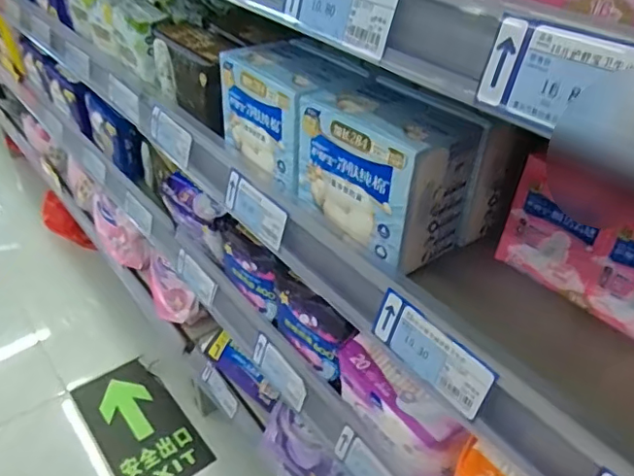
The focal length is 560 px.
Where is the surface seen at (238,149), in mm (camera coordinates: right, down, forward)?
(-74, -83, 527)

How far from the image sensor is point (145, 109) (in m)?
0.666

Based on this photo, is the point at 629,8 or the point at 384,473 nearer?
the point at 629,8

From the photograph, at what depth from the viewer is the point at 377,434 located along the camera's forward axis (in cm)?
48.9

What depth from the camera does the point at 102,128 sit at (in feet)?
3.018

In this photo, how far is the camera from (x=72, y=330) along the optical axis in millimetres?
1337

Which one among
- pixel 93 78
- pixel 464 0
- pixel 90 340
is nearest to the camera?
pixel 464 0

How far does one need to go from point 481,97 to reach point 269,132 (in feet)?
0.802

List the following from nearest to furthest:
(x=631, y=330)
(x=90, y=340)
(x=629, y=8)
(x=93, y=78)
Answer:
(x=629, y=8), (x=631, y=330), (x=93, y=78), (x=90, y=340)

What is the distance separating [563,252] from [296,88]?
0.227 metres

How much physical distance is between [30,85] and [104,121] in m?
0.451

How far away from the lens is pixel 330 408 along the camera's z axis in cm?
55.2

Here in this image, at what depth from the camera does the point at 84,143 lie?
3.362ft

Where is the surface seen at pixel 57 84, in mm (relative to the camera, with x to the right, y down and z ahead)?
(-488, -290, 1056)

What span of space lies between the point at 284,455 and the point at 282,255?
351mm

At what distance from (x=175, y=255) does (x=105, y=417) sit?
41.0cm

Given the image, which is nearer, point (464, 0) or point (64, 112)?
point (464, 0)

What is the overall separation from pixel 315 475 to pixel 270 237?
349 millimetres

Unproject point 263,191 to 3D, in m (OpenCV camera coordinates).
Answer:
(-0.047, -0.041, 0.498)

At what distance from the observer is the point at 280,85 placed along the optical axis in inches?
17.29

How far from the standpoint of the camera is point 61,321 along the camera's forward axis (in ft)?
4.482

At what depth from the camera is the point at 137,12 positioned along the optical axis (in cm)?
64.6

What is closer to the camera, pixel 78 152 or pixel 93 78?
pixel 93 78
